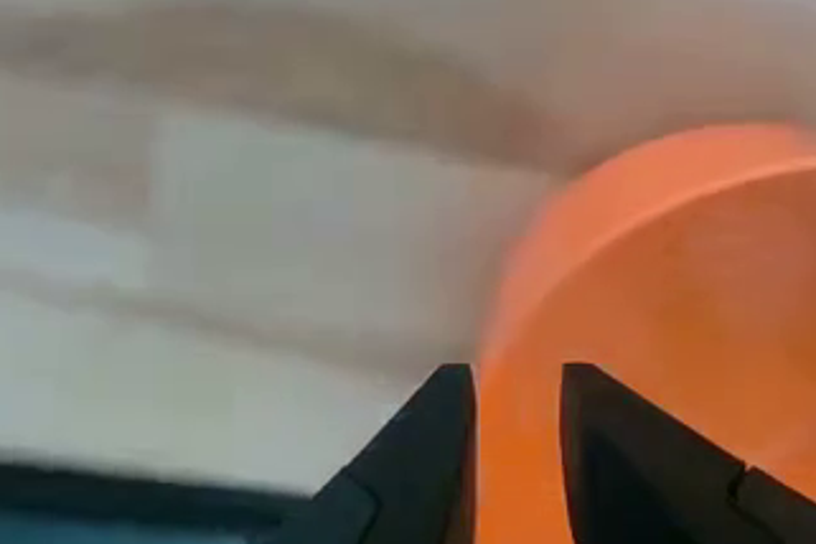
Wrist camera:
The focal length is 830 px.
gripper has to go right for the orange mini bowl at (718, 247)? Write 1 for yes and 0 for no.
1

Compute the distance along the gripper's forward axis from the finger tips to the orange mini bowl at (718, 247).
6.4cm

